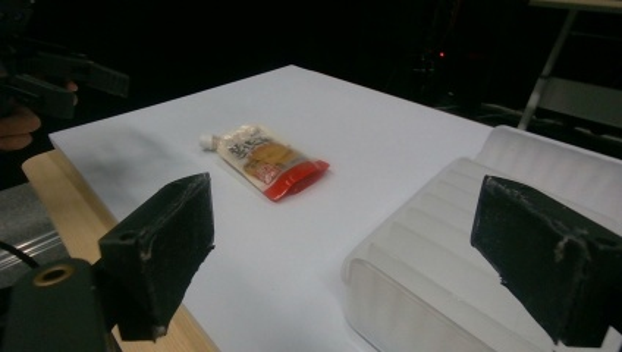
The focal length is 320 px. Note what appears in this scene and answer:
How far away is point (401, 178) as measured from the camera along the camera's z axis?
0.392m

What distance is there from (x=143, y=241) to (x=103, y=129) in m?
0.521

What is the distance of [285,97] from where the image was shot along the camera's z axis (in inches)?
23.35

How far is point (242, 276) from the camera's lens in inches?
10.85

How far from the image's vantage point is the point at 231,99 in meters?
0.587

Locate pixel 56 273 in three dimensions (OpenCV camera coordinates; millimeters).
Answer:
(-49, 19, 61)

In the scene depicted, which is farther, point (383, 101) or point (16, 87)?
point (383, 101)

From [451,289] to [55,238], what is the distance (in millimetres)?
1396

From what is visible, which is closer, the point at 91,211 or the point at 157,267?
the point at 157,267

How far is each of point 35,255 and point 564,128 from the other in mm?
2506

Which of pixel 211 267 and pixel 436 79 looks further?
pixel 436 79

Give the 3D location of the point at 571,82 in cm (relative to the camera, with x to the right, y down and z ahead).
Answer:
(120.2, -43.2, 145.1)

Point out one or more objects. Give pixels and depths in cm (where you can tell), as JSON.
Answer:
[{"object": "pouch", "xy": [269, 162], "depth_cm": 38.2}, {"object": "tray", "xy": [470, 248]}]

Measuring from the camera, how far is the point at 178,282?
0.075 metres

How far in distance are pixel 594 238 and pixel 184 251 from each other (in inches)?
3.41

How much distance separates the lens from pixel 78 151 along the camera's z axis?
436mm

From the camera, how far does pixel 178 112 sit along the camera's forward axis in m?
0.543

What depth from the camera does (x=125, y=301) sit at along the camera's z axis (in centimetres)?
6.5
